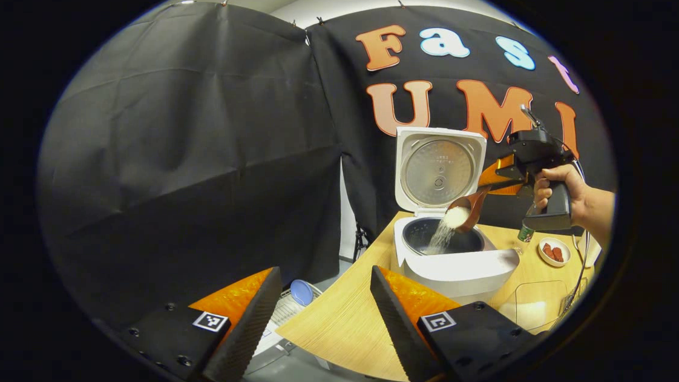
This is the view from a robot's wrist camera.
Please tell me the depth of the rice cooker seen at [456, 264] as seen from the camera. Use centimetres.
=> 26.0
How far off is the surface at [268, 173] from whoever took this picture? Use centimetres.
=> 65.0
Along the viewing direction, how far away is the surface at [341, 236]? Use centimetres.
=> 136.9
